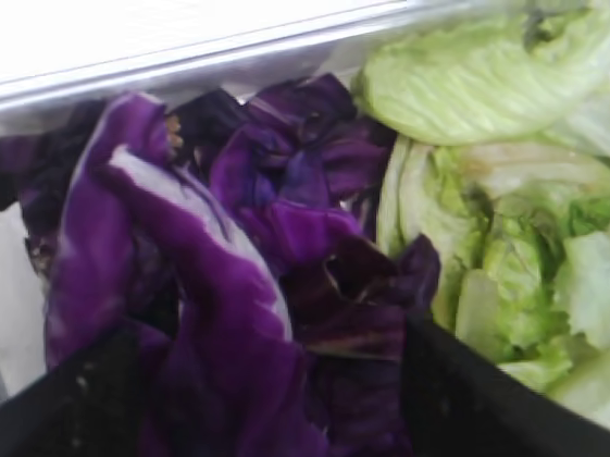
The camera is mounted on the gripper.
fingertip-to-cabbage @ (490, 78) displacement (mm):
right by 58, then up by 57, then forward by 43
